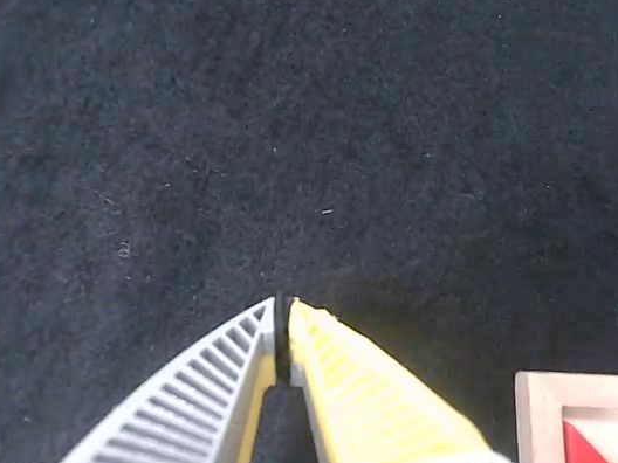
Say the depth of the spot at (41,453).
Its depth is about 15.2cm.
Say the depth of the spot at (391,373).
Its depth is about 10.6cm.
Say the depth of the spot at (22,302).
Its depth is about 16.1cm.
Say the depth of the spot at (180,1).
Its depth is about 19.4cm.
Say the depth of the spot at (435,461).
Its depth is about 8.2cm.
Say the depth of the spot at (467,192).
Its depth is about 18.5cm.
